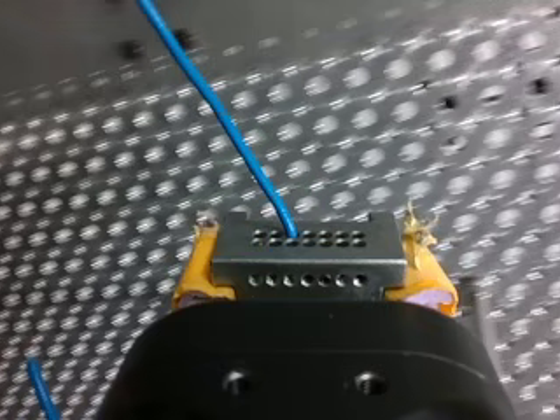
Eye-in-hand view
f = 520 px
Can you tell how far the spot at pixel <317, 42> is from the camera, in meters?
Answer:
0.255 m
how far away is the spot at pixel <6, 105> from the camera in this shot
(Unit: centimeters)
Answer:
31.8 cm
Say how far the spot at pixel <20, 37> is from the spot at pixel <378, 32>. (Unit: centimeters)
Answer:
19.9 cm
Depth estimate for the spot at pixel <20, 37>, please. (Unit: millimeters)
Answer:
301 mm
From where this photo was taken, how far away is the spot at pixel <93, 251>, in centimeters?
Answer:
33.4 cm
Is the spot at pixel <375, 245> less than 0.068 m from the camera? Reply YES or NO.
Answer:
NO
